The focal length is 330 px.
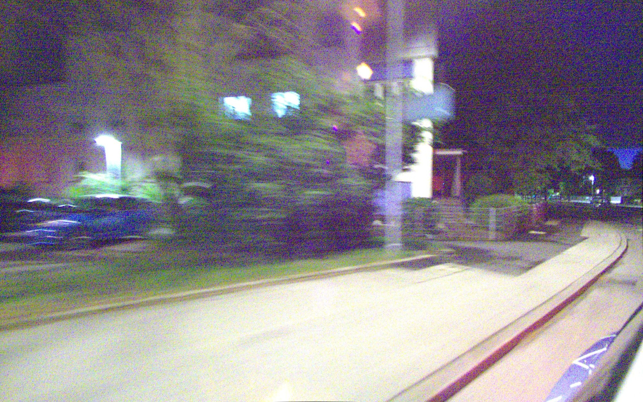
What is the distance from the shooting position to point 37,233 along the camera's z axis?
8700 millimetres

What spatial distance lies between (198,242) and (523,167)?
20699 millimetres

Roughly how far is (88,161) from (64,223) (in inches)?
563

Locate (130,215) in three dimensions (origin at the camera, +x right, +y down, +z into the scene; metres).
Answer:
(-6.10, 0.59, 10.83)

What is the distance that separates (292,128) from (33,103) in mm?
23425

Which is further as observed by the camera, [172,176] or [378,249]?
[378,249]

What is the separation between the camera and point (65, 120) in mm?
21307

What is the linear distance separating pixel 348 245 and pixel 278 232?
2.04 m

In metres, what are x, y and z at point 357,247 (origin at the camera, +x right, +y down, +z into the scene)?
(0.99, 1.19, 8.24)

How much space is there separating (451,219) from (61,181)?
2420cm

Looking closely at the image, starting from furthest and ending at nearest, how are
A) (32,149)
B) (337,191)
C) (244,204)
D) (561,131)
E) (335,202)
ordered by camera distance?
(32,149) → (561,131) → (335,202) → (337,191) → (244,204)

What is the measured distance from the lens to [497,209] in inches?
524

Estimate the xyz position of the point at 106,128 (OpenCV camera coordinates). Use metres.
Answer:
(-13.01, -4.10, 20.57)

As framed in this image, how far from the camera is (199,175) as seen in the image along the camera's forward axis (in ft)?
20.7

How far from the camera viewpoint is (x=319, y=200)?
24.8 feet

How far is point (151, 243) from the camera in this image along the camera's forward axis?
748cm

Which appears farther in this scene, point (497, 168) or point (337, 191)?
point (497, 168)

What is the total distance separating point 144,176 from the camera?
295 inches

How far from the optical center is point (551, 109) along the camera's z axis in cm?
2021

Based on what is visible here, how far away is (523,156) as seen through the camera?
2040 cm

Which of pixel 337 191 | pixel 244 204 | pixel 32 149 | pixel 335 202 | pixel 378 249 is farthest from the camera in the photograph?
pixel 32 149

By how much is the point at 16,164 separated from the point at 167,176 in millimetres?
24709
